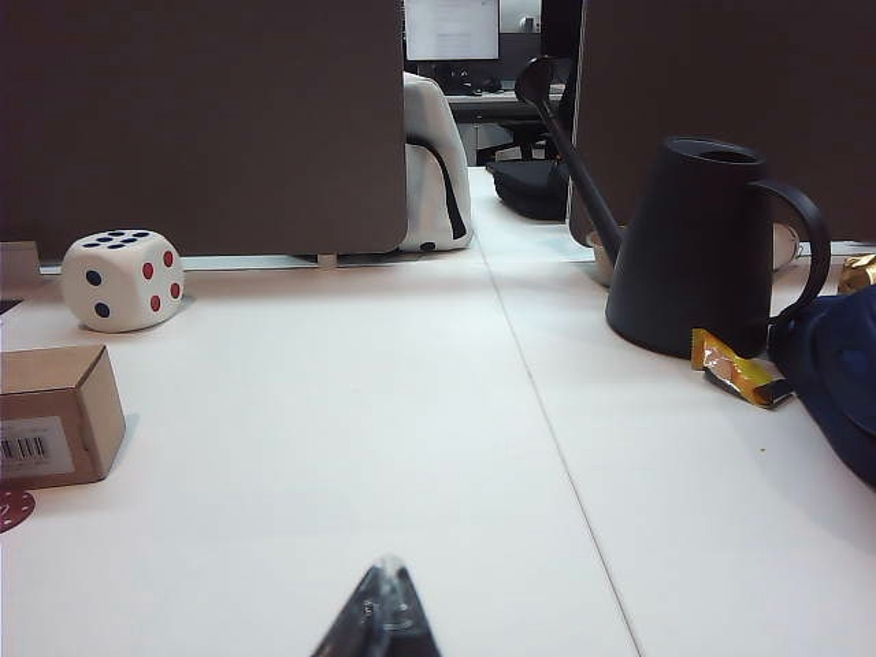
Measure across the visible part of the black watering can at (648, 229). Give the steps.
True size ≈ 17.9 cm
Edges: (607, 320), (690, 138)
Size in pixels = √((690 - 607)² + (320 - 138)²) = 200 px
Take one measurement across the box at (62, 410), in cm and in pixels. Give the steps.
True size ≈ 8.8 cm
Edges: (62, 348), (62, 485)
Size in pixels = 485 - 348 = 137 px
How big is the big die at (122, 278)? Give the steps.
True size ≈ 10.0 cm
Edges: (122, 230), (122, 330)
Size in pixels = 330 - 230 = 100 px
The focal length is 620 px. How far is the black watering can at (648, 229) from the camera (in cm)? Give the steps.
Distance from the camera = focal length · true size / size in pixels = 620 · 17.9 / 200 = 55.5 cm
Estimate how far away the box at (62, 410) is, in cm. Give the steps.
Distance from the camera = focal length · true size / size in pixels = 620 · 8.8 / 137 = 39.8 cm
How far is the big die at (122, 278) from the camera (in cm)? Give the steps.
Distance from the camera = focal length · true size / size in pixels = 620 · 10.0 / 100 = 62.0 cm
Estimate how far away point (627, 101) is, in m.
0.708
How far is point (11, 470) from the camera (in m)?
0.377
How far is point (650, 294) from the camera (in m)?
0.556
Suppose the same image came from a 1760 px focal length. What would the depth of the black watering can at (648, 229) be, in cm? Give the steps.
Distance from the camera = focal length · true size / size in pixels = 1760 · 17.9 / 200 = 157.5 cm
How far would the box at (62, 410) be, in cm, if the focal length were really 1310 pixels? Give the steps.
Distance from the camera = focal length · true size / size in pixels = 1310 · 8.8 / 137 = 84.1 cm
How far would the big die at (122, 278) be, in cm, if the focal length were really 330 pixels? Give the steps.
Distance from the camera = focal length · true size / size in pixels = 330 · 10.0 / 100 = 33.0 cm
